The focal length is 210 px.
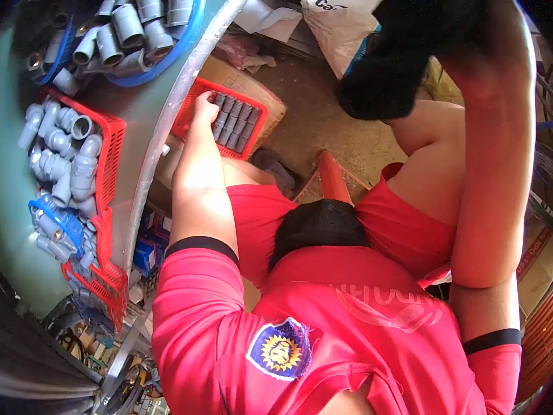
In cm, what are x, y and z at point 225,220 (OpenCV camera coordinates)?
(-7.6, 1.9, 31.0)

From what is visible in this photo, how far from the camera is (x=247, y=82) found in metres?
0.581

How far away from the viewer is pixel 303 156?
0.862m

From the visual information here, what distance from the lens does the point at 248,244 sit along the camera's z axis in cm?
42.3

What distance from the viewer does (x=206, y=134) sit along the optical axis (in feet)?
1.464

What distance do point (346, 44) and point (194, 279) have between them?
40.55 inches

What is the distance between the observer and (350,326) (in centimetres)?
17.3

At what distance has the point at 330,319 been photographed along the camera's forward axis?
184 mm

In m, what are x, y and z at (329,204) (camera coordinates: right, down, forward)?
(0.098, -0.007, 0.387)

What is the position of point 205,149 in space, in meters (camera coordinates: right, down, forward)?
(-0.144, -0.119, 0.405)

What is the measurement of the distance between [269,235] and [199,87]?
51.0 cm

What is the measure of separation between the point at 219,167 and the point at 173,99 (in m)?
0.187

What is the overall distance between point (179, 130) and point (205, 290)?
59.5cm

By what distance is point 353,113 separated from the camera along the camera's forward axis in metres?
0.819

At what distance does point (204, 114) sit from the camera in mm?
478

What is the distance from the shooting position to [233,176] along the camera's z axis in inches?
19.29
